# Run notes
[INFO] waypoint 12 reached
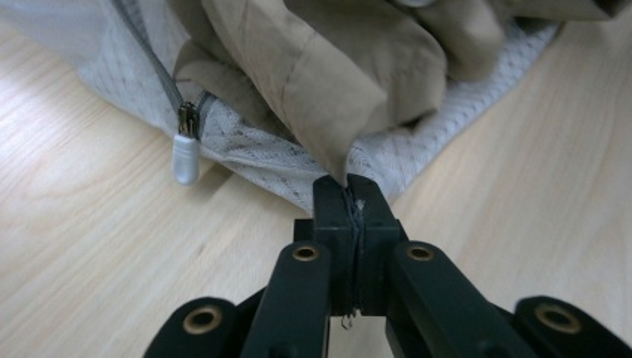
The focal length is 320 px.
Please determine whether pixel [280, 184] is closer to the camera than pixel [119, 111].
Yes.

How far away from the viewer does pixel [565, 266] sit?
12.3 centimeters.

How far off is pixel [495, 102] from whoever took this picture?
15.7 centimeters.

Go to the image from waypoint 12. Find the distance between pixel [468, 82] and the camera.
15.7 centimeters.

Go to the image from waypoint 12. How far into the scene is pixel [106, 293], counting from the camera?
11.4 centimeters.

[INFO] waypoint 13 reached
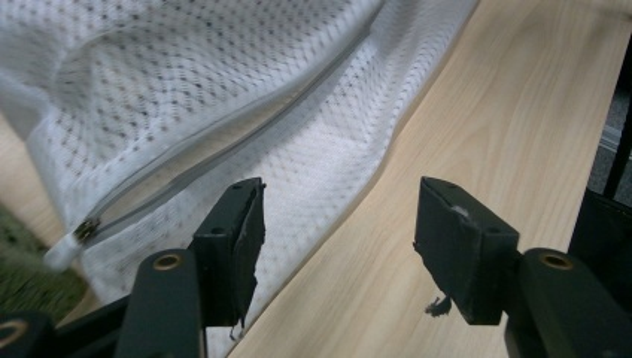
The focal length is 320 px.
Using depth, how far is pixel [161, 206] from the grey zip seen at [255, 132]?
6.5 centimeters.

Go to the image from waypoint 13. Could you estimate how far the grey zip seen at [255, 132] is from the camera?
18.2 centimeters.

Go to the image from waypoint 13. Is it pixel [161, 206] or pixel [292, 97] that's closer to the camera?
Pixel [161, 206].

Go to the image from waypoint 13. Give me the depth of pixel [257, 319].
14.3 centimeters.

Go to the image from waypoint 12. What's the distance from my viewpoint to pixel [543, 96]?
16.1 centimeters.

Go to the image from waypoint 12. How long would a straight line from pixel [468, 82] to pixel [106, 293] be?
17.7 centimeters.

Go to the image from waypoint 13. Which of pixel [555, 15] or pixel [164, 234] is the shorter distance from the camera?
Pixel [164, 234].

